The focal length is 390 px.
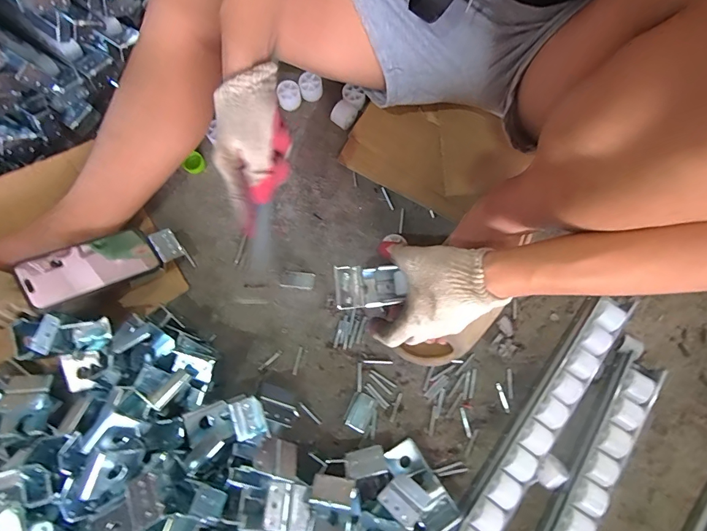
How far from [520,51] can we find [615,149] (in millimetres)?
217

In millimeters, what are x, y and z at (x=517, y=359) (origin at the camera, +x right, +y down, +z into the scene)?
(218, 126, 529)

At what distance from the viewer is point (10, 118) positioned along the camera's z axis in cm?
53.0

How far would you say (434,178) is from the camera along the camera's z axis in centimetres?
57.5

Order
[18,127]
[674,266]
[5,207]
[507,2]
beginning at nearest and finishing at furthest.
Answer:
[674,266] < [507,2] < [5,207] < [18,127]

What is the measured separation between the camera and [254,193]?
16.18 inches

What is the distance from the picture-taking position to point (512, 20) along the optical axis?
0.39 meters

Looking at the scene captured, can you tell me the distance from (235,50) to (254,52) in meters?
0.02

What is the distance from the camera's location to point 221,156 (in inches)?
15.43

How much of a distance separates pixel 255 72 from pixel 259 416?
36.6 cm

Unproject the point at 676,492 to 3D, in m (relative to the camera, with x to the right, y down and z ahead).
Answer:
(0.401, 0.282, 0.497)

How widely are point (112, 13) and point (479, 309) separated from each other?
593 mm

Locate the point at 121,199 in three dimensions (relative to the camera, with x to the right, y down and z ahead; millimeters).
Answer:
(-309, -87, 513)

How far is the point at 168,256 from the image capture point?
1.717ft

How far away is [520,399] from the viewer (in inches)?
20.48

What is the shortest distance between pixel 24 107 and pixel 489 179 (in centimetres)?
64.4

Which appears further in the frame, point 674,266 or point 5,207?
point 5,207

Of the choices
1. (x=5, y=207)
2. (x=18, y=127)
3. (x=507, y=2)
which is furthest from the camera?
(x=18, y=127)

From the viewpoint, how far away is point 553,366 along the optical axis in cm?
51.1

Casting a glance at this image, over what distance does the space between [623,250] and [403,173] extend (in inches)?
13.33

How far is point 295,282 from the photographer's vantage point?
1.820ft

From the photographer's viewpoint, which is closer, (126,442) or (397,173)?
(126,442)

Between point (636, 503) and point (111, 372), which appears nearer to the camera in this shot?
point (111, 372)
